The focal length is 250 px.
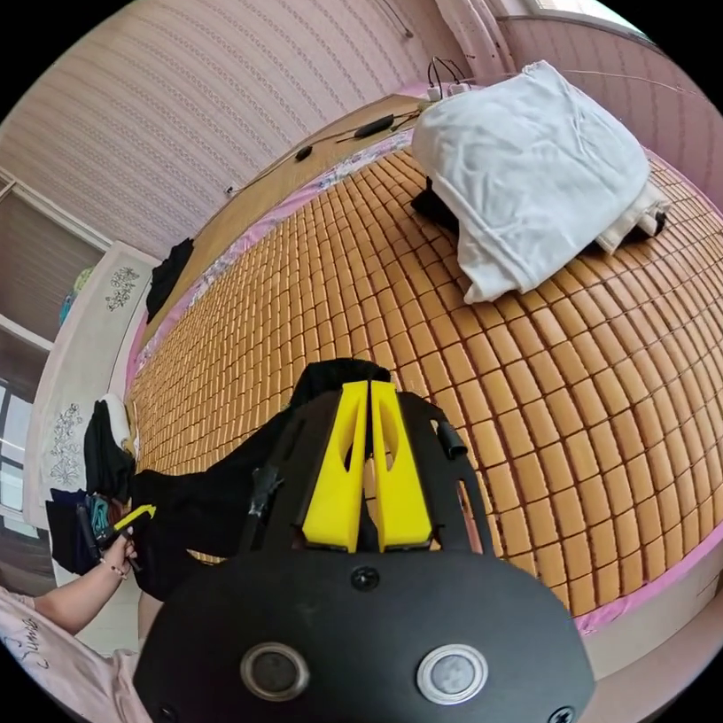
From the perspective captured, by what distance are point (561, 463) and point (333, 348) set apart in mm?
275

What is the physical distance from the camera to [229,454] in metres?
0.340

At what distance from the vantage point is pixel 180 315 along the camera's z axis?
0.800m

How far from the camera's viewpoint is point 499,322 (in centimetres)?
22.0

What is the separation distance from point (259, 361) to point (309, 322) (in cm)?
11.3

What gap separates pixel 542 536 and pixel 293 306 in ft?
1.426

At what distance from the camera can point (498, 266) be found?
20.6cm

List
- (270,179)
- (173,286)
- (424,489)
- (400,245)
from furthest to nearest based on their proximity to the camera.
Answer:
(173,286), (270,179), (400,245), (424,489)

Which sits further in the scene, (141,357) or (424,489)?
(141,357)

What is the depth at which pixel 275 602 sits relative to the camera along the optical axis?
1.35 inches

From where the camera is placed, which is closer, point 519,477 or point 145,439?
point 519,477

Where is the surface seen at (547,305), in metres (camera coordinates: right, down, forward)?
(0.180, -0.059, 0.201)

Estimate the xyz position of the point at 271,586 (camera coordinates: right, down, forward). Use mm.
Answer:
(-20, 47, 37)

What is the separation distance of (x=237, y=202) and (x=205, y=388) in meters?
1.197

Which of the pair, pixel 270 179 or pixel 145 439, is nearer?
pixel 145 439

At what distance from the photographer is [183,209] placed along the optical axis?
1287 mm

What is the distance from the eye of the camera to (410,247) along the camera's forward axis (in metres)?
0.323

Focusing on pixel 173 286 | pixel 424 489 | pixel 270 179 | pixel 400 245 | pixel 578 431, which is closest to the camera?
pixel 424 489

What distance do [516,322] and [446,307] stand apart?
0.077 metres

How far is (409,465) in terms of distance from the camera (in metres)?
0.073

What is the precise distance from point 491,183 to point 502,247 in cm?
7.6

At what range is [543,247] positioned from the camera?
18.4 cm

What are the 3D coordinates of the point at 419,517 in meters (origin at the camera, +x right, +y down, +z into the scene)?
(0.016, 0.042, 0.058)
